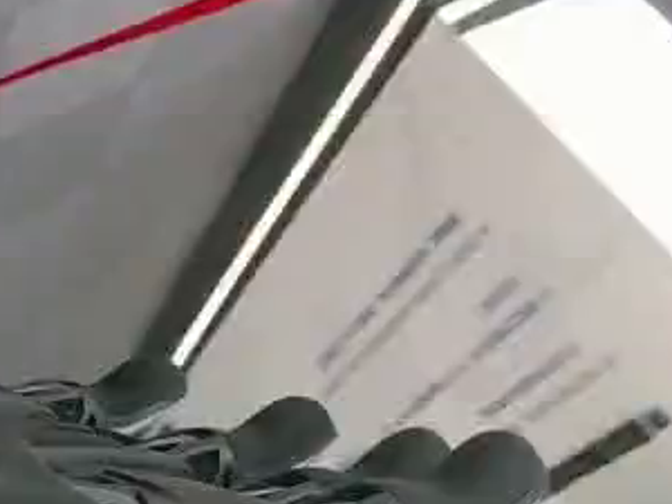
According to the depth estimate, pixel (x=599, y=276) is 3.33 m from the camera.
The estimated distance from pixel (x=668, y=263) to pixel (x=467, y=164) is 0.77 m.
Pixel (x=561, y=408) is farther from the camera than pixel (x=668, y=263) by 0.49 m.
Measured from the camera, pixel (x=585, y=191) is 3.24 m away.
